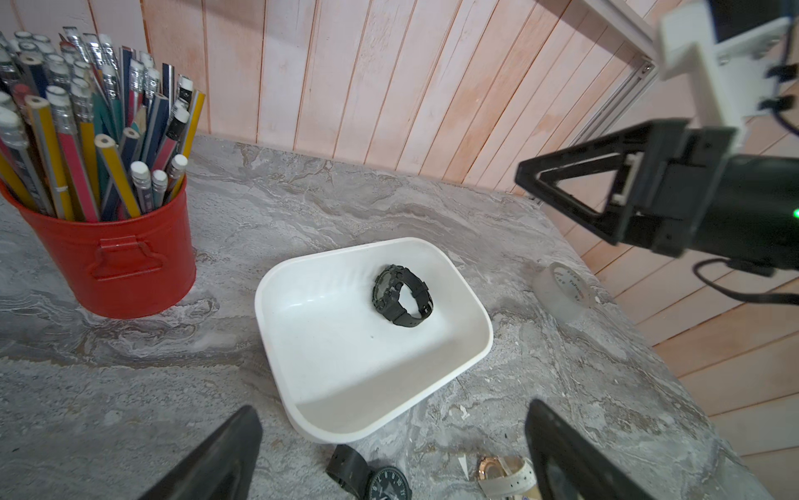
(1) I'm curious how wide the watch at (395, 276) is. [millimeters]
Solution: Approximately 84 millimeters.
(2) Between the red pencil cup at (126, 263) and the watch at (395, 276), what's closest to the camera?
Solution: The red pencil cup.
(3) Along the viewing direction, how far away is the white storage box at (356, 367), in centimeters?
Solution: Approximately 29.7 centimeters.
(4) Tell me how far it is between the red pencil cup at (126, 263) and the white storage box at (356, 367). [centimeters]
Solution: Approximately 21.0 centimeters.
